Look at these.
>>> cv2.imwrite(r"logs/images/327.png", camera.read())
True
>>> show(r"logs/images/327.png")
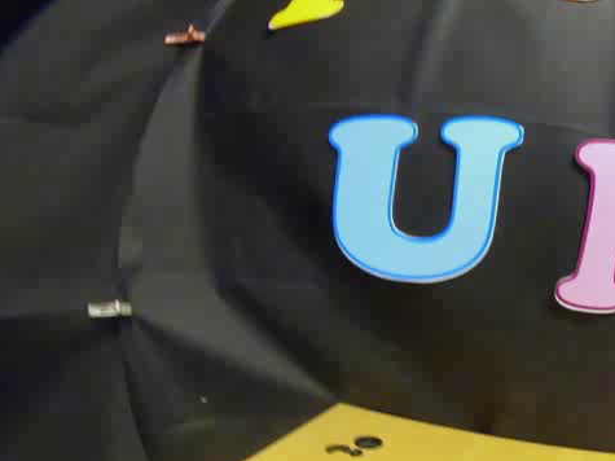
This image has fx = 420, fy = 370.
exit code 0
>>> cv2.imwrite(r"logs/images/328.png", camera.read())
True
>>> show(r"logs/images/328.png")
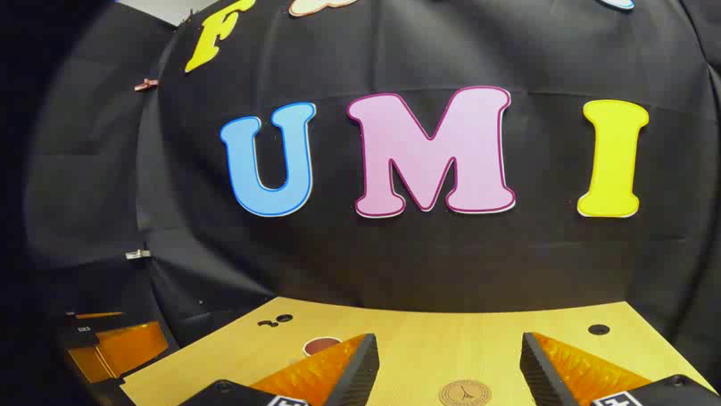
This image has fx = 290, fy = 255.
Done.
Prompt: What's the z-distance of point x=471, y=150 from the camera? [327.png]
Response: 0.630 m.

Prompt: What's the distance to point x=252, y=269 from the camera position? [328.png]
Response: 0.847 m.

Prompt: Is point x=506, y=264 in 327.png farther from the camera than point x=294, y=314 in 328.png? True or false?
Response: False.

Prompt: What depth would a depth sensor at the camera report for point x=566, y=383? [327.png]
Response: 0.533 m.

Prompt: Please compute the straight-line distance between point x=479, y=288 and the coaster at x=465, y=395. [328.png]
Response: 0.322 m.

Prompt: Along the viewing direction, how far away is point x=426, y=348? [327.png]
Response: 0.683 m.

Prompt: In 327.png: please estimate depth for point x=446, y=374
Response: 0.668 m.

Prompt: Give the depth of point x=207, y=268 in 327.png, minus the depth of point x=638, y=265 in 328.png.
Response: 0.496 m.

